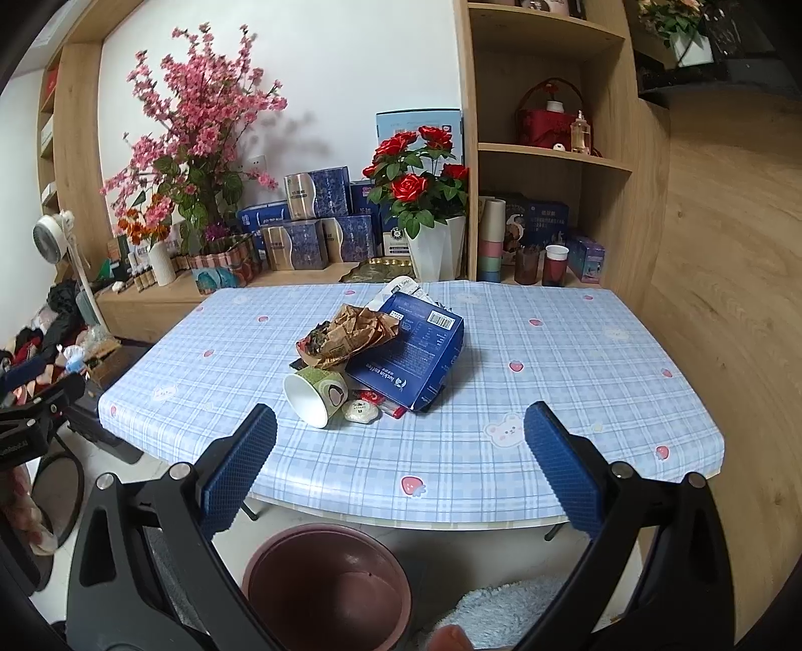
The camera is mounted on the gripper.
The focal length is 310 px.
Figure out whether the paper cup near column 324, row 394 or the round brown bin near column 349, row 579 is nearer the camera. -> The paper cup, I think.
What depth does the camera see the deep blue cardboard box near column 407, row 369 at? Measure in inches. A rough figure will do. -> The deep blue cardboard box near column 407, row 369 sits about 16 inches away.
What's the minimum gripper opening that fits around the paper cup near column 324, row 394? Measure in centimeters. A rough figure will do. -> About 8 centimeters.
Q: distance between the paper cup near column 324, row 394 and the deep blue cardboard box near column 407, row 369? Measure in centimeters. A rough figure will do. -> I'd say 12 centimeters.
